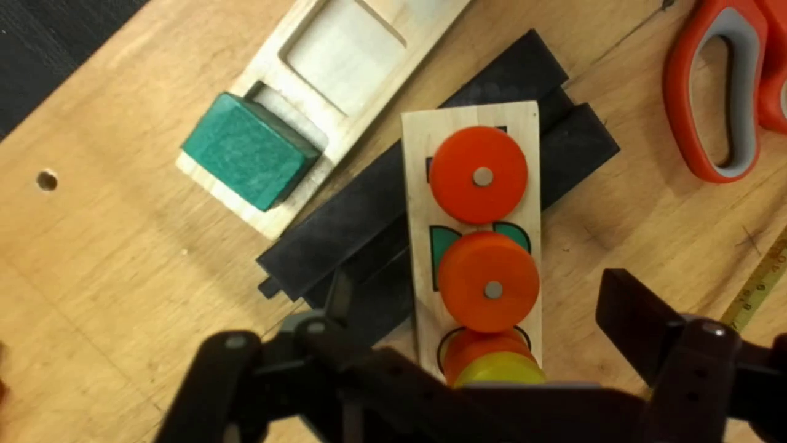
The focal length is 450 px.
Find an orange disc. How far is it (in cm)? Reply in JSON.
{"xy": [479, 165], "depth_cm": 16.7}
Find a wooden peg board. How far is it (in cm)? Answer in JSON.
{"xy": [345, 48], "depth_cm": 19.7}
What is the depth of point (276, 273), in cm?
19.8
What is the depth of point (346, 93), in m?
0.199
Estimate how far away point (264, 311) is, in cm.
21.7
